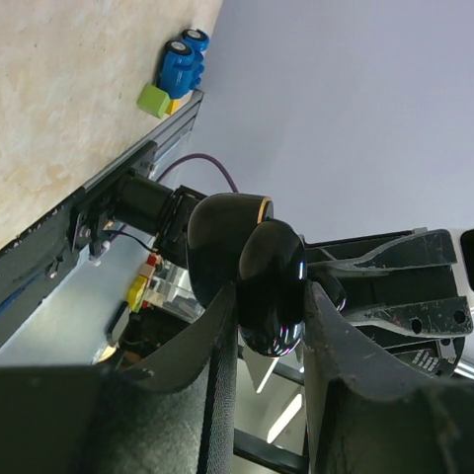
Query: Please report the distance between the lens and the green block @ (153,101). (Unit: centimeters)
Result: Its depth is about 47 cm.
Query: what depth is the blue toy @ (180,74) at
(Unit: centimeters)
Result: It's 47 cm away.
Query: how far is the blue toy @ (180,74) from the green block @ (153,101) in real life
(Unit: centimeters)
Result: The distance is about 4 cm.
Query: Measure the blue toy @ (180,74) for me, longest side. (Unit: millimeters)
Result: It comes to about 87 mm.
